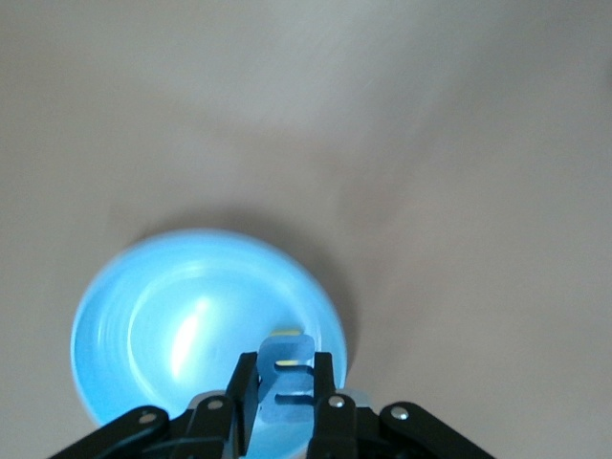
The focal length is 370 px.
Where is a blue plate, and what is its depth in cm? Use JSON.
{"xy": [189, 300], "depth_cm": 27.3}
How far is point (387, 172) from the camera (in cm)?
25.8
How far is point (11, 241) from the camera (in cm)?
27.2
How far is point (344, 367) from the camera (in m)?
0.27
